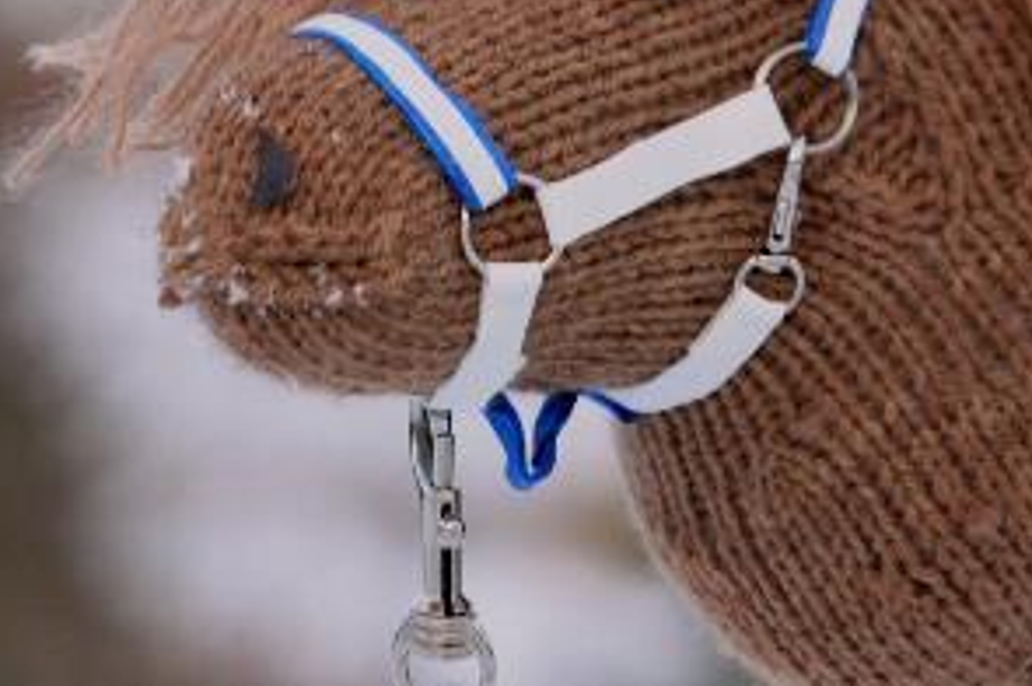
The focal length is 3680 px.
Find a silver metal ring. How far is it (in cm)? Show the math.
Pixel: (848, 99)
Endpoints: (774, 50), (848, 138)
Apparent size = sqrt((848 - 774)^2 + (138 - 50)^2) = 115 px
True size: about 3.4 cm
Depth = focal length * true size / apparent size = 3680 * 3.4 / 115 = 108.8 cm
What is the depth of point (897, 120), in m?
1.10
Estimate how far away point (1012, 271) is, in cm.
110.5
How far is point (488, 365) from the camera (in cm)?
107.6
